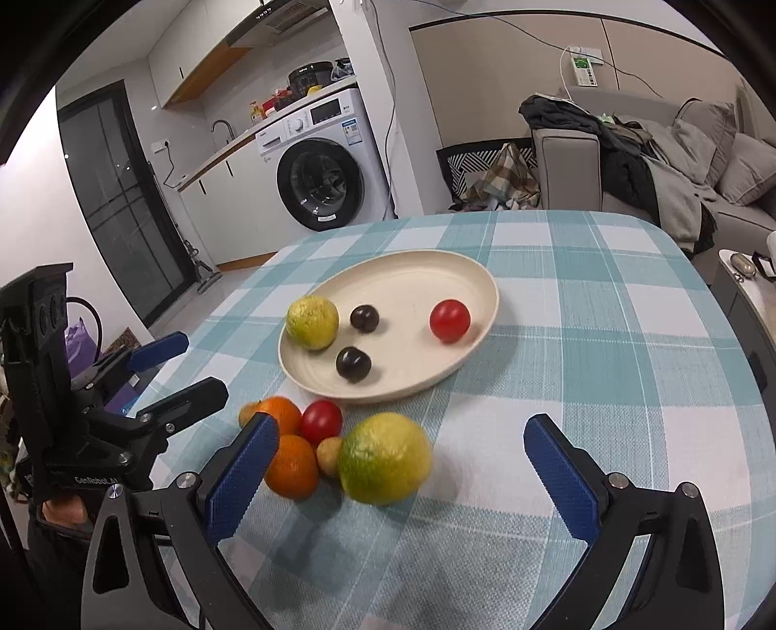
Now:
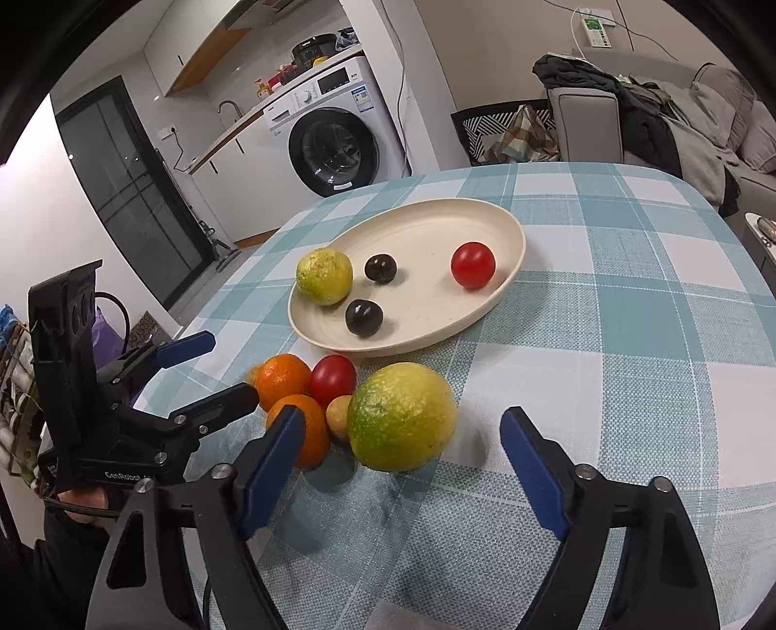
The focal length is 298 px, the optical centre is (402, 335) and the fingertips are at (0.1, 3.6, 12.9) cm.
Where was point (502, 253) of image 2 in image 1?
[477, 308]
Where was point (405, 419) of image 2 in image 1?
[389, 463]
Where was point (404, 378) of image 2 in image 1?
[389, 428]
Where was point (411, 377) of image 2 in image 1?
[395, 427]
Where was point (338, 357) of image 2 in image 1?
[327, 403]
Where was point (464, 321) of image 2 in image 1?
[441, 374]
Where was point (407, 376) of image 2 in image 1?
[391, 427]
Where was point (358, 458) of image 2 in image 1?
[346, 493]
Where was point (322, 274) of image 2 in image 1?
[311, 321]
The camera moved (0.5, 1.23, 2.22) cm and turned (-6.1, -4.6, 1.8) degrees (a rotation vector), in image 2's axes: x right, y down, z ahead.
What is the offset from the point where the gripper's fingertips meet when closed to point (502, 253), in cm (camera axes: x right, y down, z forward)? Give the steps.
Match in image 1: (477, 308)
Lens distortion: too large to triangulate
Depth ≈ 21.7 cm
Right of the camera ≈ 7.8 cm
Down from the camera ≈ -6.4 cm
Offset = (right, down, depth) - fingertips = (7.8, -6.4, 21.7) - (0.1, 3.6, 12.9) = (7.7, -10.0, 8.8) cm
If I closed now, would that point be between the fingertips? no
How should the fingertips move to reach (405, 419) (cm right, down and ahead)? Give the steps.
Match in image 1: (389, 463)
Lens distortion: small
With the camera's turn undone = (389, 463) rotated by (6.1, 4.6, -1.8) degrees = (416, 427)
Shift in x = 416 - 405 = 11 px
Pixels from centre = 416 - 402 = 14 px
Depth = (focal length × move right - pixels from centre × move ahead) / shift = (298 × 0.5 - 14 × 2.22) / 11 = (149 - 31.08) / 11 = 117.92 / 11 = 10.7 cm
Right of the camera = (x - centre x) × depth / focal length = (405 - 402) × 10.7 / 298 = 0.1 cm
Down from the camera = (y - centre y) × depth / focal length = (419 - 335) × 10.7 / 298 = 3.0 cm
Offset = (right, down, depth) - fingertips = (0.1, 3.0, 10.7) - (0.1, 3.6, 12.9) = (0.0, -0.6, -2.2) cm
If I closed now, would that point be between the fingertips? maybe
